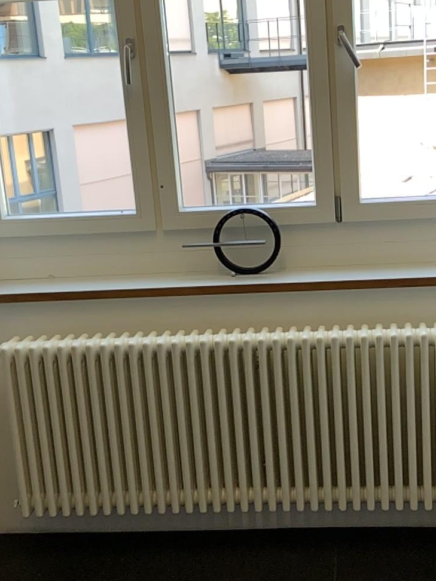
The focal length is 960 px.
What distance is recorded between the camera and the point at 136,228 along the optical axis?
3.31 m

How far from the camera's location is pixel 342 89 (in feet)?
10.0

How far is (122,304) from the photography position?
3.21m

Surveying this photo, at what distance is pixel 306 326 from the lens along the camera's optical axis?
309cm

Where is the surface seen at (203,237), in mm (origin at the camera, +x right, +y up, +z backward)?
(-48, 182, -3269)

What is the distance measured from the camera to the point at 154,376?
306cm

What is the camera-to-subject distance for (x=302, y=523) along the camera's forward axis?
10.6 ft

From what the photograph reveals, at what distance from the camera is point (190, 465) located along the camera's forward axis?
3.13 meters

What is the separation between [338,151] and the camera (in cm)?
311

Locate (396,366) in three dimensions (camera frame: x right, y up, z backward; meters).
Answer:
(0.56, -0.24, -2.95)

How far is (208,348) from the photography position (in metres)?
3.02
